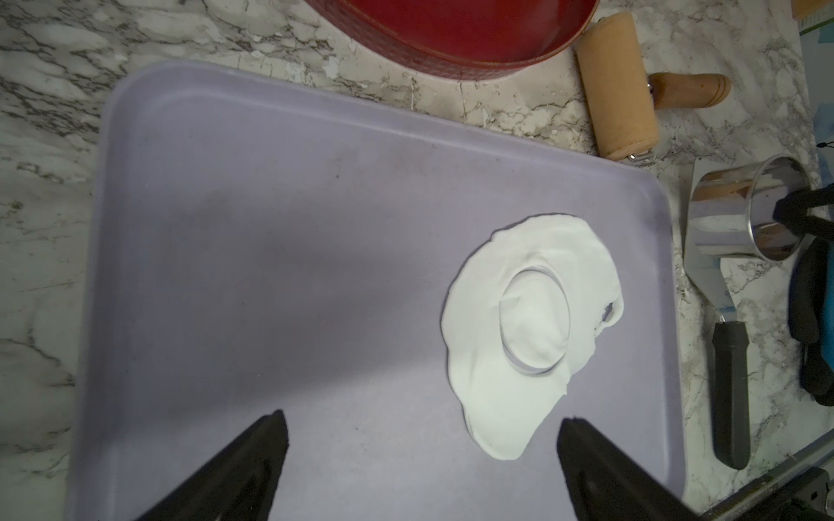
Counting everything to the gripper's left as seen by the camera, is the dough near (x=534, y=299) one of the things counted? No
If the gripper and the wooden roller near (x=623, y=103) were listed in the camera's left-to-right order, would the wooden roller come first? No
